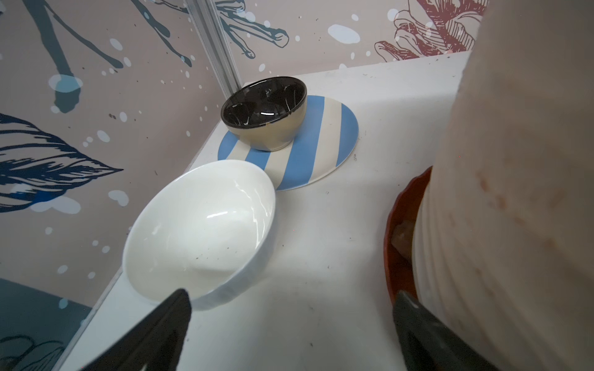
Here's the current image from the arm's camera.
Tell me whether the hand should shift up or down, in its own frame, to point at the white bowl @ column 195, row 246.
down

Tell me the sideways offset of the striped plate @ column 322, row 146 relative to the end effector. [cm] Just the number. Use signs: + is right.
+3.9

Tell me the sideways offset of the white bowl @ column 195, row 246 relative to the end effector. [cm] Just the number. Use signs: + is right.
-9.3

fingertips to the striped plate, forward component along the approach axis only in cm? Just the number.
20.3

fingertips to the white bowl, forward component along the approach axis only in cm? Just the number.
8.8

